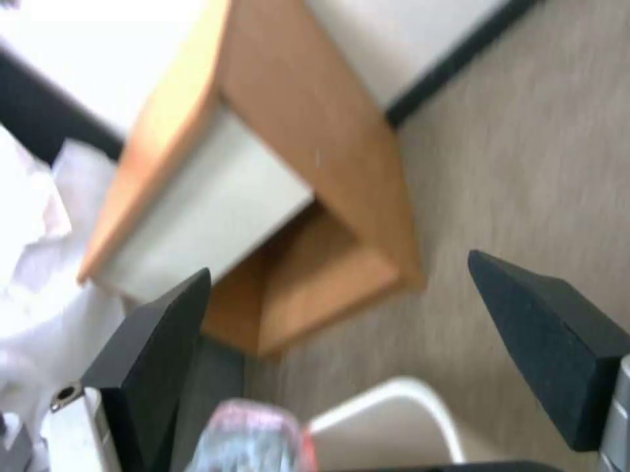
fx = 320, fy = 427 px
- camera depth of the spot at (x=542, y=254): 18 inches
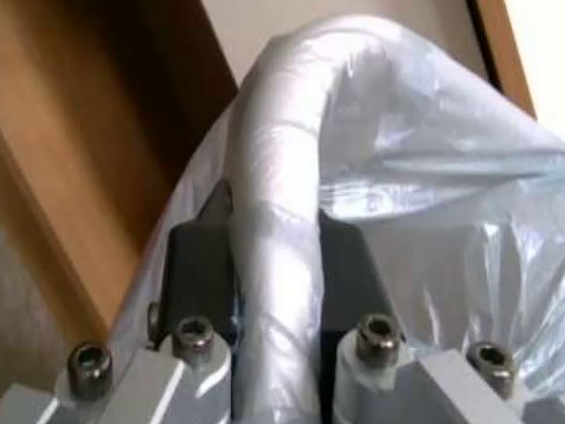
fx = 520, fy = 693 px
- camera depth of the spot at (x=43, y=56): 19 inches
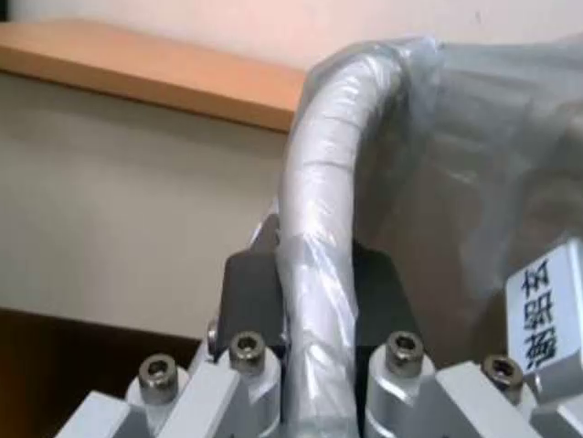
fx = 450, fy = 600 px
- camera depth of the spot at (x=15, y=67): 12 inches
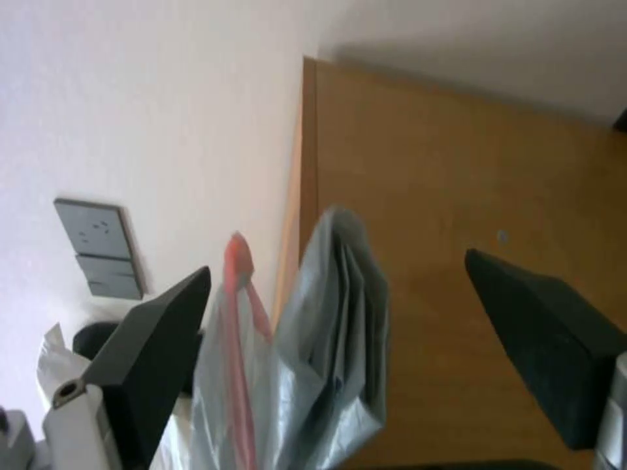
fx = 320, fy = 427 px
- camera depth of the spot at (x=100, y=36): 13 inches
